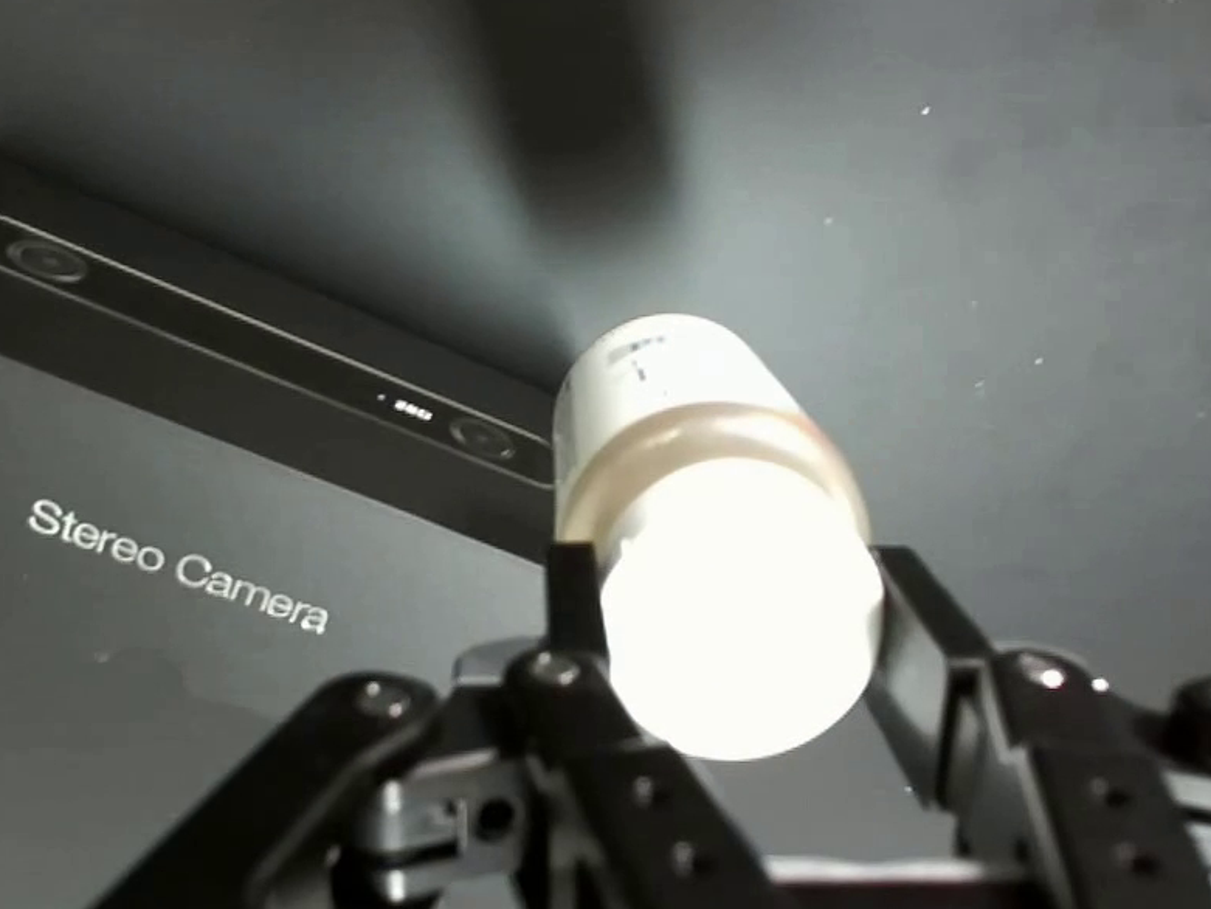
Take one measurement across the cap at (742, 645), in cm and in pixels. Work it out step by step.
Real size ~ 4.4 cm
Edge pixels: (742, 459), (742, 759)
Size in pixels = 759 - 459 = 300 px
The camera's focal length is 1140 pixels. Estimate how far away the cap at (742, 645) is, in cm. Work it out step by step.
Depth = focal length * real size / size in pixels = 1140 * 4.4 / 300 = 16.7 cm
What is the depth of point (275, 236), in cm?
33.8
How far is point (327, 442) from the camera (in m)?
0.276
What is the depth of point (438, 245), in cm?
33.8
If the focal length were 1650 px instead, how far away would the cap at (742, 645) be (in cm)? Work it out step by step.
Depth = focal length * real size / size in pixels = 1650 * 4.4 / 300 = 24.2 cm
